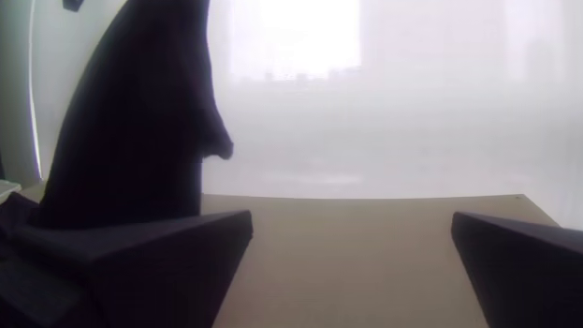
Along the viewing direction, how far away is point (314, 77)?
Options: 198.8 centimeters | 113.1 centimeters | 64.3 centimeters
64.3 centimeters
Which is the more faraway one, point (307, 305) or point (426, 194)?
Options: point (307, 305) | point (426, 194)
point (426, 194)
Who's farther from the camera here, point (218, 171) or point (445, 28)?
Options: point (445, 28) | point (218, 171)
point (218, 171)
